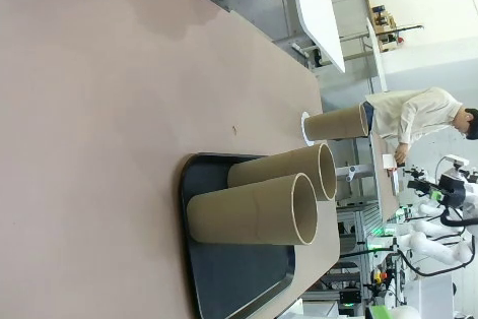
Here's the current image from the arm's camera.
1. Set the gripper width for the tall tapered matte tan-brown cup @ (273,211): how wide is it? No need to be exact. Tell me briefly.
Maybe 71 millimetres.
2. The black tray — depth? No need to be exact. Tell me briefly.
About 570 millimetres.
3. In three-dimensional space, how far apart are the tall tapered matte tan-brown cup @ (273,211) and the black tray @ (234,277)? No need to be exact. Answer in a sentence.
That's roughly 208 millimetres.
4. Give the true size of the tall tapered matte tan-brown cup @ (273,211) along its longest axis. No need to be exact. Answer in a sentence.
I'd put the tall tapered matte tan-brown cup @ (273,211) at 169 millimetres.
5. What depth does the camera see the tall tapered matte tan-brown cup @ (273,211) at? No need to be exact. Tell me briefly.
About 410 millimetres.
